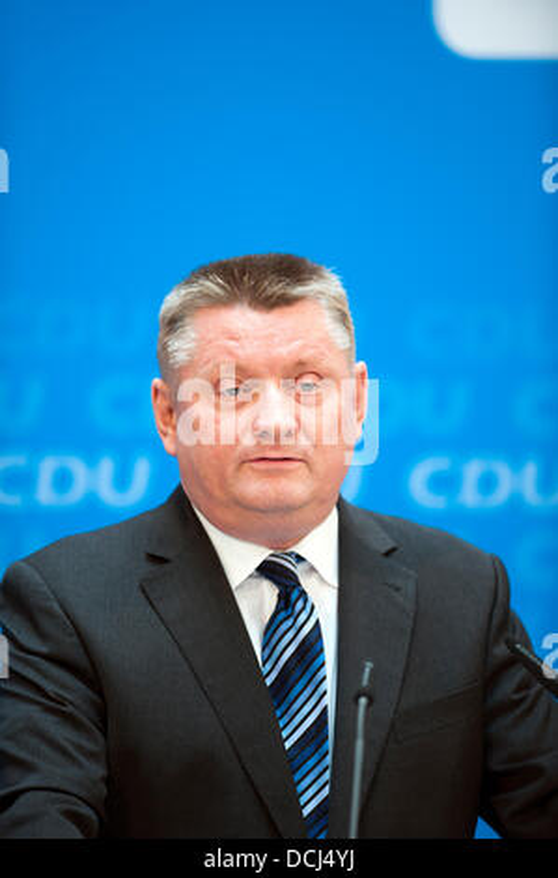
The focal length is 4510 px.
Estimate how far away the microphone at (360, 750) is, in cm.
341.6
